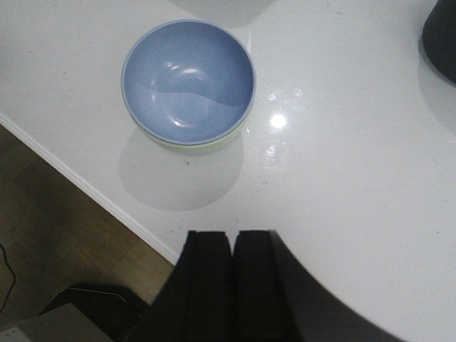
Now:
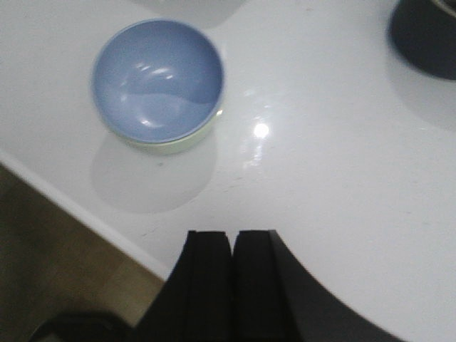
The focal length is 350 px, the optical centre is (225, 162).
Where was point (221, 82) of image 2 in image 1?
[251, 88]
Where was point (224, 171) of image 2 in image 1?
[248, 174]
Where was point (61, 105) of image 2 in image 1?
[93, 97]
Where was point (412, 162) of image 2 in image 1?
[436, 178]
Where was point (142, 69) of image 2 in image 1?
[172, 68]
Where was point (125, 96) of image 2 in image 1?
[154, 94]
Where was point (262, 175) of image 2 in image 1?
[285, 181]
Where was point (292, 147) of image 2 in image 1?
[316, 154]
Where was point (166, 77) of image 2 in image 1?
[195, 77]
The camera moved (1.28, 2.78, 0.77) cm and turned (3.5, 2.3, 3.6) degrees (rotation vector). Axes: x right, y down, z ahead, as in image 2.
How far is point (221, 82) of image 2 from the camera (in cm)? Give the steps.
Match in image 1: (251, 88)
Lens distortion: small
Corrected for the turn = (251, 88) rotated by (-3.5, -2.3, -3.6) degrees = (233, 109)
Shift in y = 109 − 82 = 27 px
Pixels from centre = 109 − 162 = -53 px
Depth = (focal length × move down − pixels from centre × move ahead) ÷ shift = (350 × 2.78 − (-53) × 0.77) ÷ 27 = (973 − (-40.81)) ÷ 27 = 1013.81 ÷ 27 = 37.5 cm
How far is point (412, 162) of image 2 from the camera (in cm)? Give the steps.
Match in image 1: (436, 178)
Lens distortion: small
Corrected for the turn = (436, 178) rotated by (-3.5, -2.3, -3.6) degrees = (419, 186)
Shift in y = 186 − 162 = 24 px
Pixels from centre = 186 − 162 = 24 px
Depth = (focal length × move down − pixels from centre × move ahead) ÷ shift = (350 × 2.78 − 24 × 0.77) ÷ 24 = (973 − 18.48) ÷ 24 = 954.52 ÷ 24 = 39.8 cm
